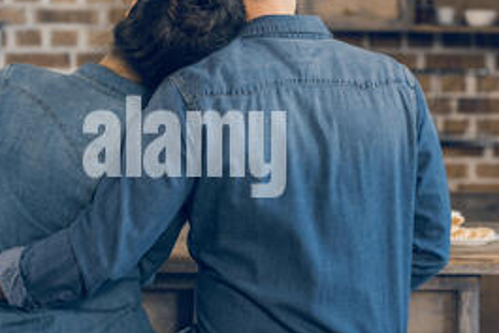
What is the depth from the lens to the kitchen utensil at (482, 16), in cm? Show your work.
Opposite edges: (463, 16), (497, 16)
Real span across the view ≈ 12.4 cm
Span in the image = 497 - 463 = 34 px
Focal length ≈ 1020 px
Distance = focal length * real span / span in the image = 1020 * 12.4 / 34 = 372.0 cm
